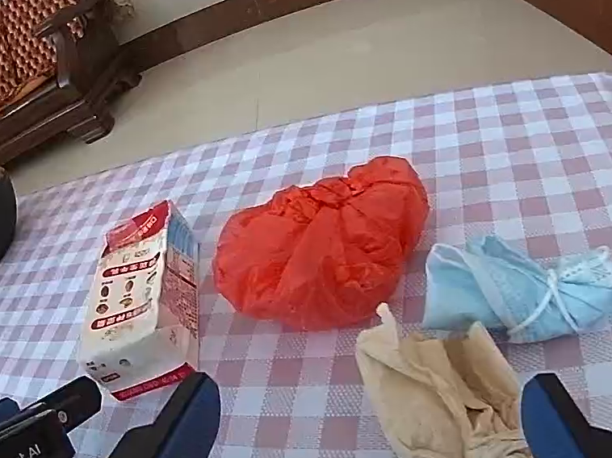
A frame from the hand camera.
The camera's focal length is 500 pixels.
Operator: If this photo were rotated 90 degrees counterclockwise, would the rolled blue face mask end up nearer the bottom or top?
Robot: top
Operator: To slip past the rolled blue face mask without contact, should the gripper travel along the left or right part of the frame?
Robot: left
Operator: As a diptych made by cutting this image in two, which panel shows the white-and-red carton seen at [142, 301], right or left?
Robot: left
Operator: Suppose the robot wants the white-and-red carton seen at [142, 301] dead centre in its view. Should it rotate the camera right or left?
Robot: left
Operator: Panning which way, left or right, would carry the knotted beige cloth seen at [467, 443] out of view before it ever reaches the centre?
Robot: left
